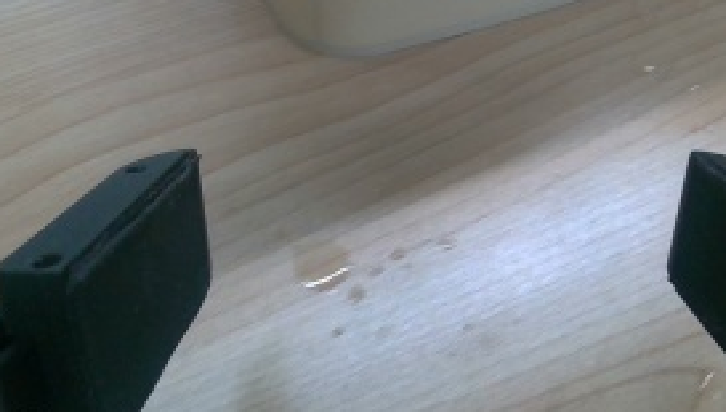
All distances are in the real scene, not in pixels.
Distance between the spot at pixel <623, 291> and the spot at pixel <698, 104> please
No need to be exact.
3 inches.
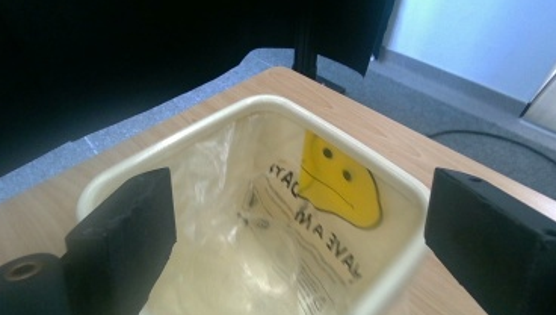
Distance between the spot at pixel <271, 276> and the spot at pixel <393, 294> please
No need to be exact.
5 inches.
